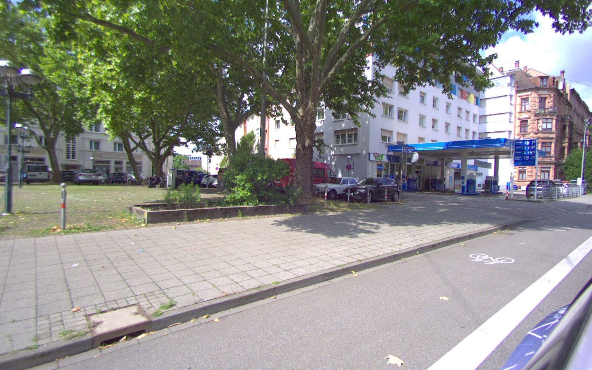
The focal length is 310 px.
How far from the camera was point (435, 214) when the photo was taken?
41.5 ft

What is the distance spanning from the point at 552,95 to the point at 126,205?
5997cm

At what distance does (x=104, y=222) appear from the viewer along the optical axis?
25.2 ft

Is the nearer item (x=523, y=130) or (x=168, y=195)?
(x=168, y=195)

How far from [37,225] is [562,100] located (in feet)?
224

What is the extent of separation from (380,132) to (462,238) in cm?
2575

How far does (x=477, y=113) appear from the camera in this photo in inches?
2015

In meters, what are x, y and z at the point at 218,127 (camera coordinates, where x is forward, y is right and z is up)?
(35.10, -8.46, 5.97)

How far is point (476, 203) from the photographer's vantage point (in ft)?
61.0

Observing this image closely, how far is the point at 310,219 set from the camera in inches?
380

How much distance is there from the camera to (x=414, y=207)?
1491 cm

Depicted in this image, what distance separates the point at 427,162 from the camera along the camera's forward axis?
3976cm

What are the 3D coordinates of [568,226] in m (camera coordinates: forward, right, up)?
(11.05, 9.97, -1.58)

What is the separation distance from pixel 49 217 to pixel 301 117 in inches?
413

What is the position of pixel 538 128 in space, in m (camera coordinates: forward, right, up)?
(47.11, 37.92, 7.79)

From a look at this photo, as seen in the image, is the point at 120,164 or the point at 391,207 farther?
the point at 120,164

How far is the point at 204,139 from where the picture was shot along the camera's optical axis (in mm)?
32918

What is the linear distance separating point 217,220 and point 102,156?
2097 inches

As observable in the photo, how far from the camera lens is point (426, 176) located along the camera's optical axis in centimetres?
3994

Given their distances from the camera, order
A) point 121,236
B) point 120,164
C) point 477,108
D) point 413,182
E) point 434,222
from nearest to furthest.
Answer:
point 121,236 < point 434,222 < point 413,182 < point 477,108 < point 120,164

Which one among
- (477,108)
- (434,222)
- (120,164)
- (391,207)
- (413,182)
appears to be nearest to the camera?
(434,222)

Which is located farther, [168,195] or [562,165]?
[562,165]

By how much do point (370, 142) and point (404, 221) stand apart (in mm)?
22570
